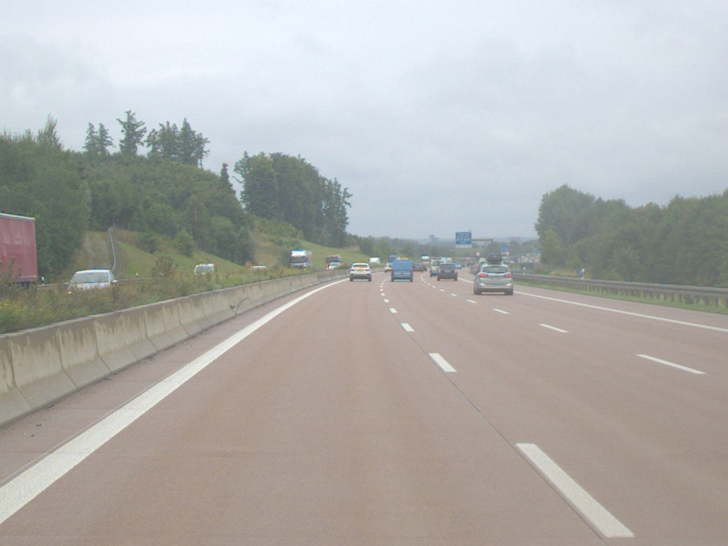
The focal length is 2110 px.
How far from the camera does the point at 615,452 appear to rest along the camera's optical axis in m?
16.7

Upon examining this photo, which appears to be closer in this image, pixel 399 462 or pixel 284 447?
pixel 399 462

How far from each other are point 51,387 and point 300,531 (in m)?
10.0

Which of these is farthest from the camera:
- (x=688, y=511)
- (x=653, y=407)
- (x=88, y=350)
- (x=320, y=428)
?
(x=88, y=350)

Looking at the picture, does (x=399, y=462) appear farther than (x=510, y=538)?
Yes

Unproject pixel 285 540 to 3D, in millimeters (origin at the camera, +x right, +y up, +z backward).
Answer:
(-432, -1457, -11568)

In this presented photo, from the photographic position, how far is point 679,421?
66.1 feet

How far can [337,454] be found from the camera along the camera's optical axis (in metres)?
16.7

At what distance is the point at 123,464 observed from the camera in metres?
15.7

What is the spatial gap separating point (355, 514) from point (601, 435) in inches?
244

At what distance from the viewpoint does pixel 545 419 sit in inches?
802

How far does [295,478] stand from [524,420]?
5583 millimetres

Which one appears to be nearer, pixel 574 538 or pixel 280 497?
pixel 574 538

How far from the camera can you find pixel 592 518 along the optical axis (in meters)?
12.5

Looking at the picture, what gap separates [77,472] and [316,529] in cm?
358

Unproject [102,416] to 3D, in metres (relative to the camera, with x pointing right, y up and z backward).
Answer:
(-2.54, -1.38, -20.41)

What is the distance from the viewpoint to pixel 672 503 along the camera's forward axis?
1348cm

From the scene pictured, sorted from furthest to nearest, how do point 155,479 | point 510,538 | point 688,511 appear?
1. point 155,479
2. point 688,511
3. point 510,538

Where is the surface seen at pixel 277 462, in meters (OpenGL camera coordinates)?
(-0.65, -1.42, -15.91)

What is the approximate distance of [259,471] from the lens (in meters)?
15.2

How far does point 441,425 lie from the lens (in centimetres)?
1956

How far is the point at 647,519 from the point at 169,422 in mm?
7816

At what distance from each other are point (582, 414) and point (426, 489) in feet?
23.5
